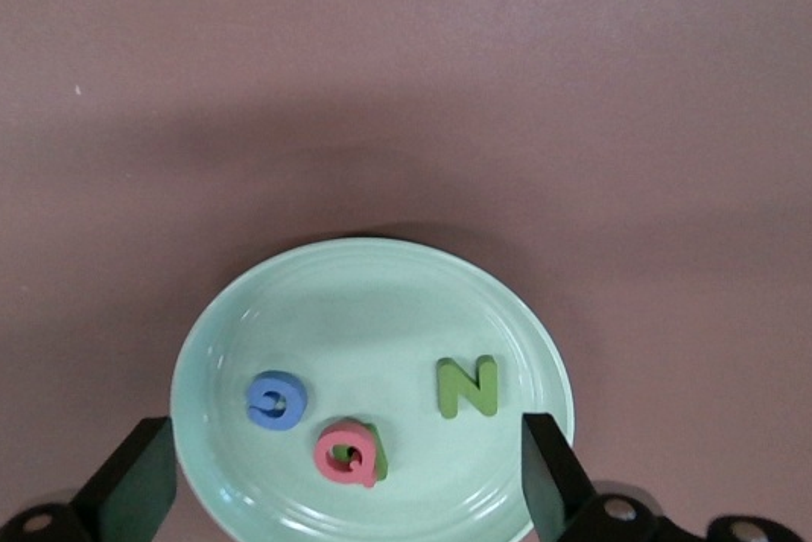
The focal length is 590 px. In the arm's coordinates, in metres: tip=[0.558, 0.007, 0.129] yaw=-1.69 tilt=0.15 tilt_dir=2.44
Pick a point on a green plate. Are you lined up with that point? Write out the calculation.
Green plate: at (355, 314)
Going straight down, the gripper lands at: (383, 268)
Gap right in the picture ≈ -0.015 m
Gap up in the picture ≈ -0.025 m
Picture right, in the arm's axes = (cos(yaw), sin(yaw)) = (cos(-1.69), sin(-1.69)) = (-0.119, -0.993)
Picture up, in the arm's axes = (-sin(yaw), cos(yaw)) = (0.993, -0.119)
Move = gap right × picture right + gap up × picture up = -0.015 × (-0.119, -0.993) + (-0.025) × (0.993, -0.119) = (-0.023, 0.018) m
Goal = tip + move = (0.558, 0.007) + (-0.023, 0.018) = (0.535, 0.025) m
Distance to move = √((-0.023)² + 0.018²) = 0.029 m
Lined up (within 0.02 m)? 0.029 ≥ 0.02, so no
